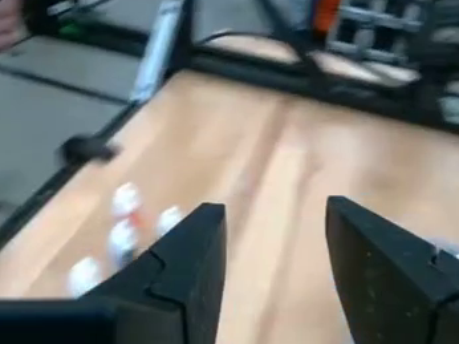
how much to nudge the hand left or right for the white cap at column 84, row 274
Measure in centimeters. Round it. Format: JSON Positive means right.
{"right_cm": -12}
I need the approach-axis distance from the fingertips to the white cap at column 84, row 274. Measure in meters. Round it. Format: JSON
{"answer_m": 0.15}
